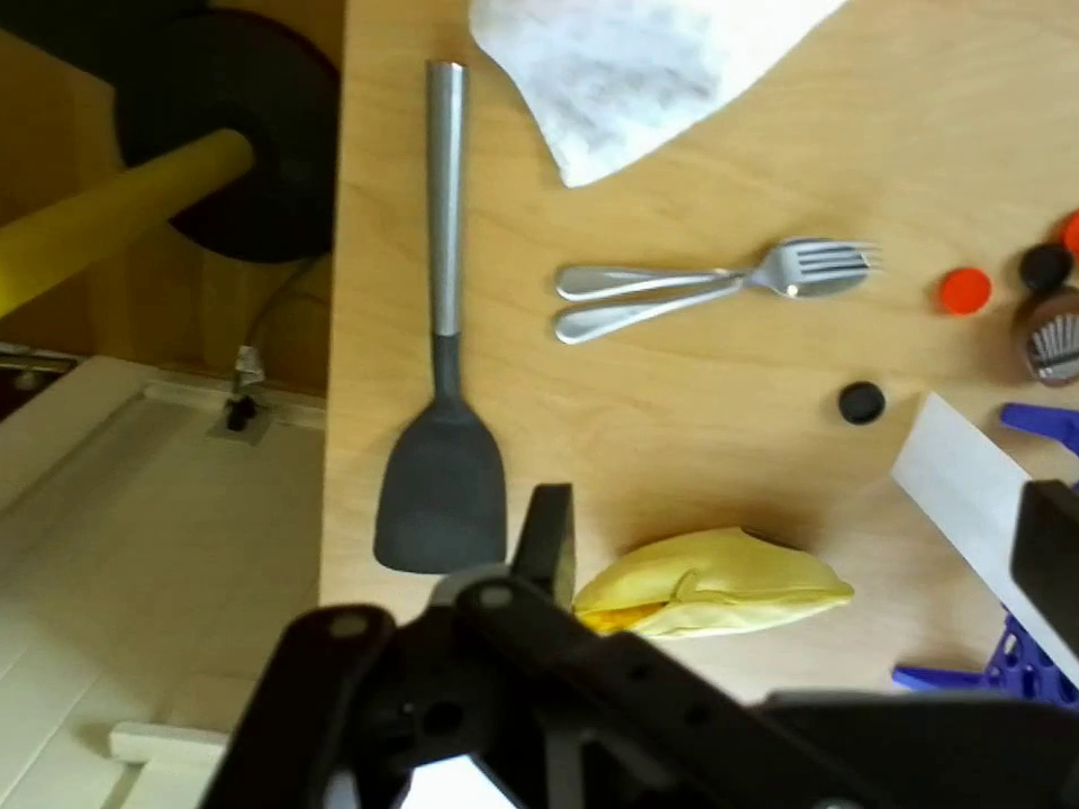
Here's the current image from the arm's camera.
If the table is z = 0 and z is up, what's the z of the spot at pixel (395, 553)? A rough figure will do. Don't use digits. forty-six millimetres
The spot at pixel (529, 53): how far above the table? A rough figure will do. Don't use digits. twenty-five millimetres
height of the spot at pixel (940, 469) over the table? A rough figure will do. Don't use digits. forty millimetres
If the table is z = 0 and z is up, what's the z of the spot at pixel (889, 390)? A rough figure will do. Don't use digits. zero millimetres
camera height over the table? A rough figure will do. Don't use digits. four hundred ninety-nine millimetres
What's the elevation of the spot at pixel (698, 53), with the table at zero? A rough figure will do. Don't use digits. fifty-seven millimetres
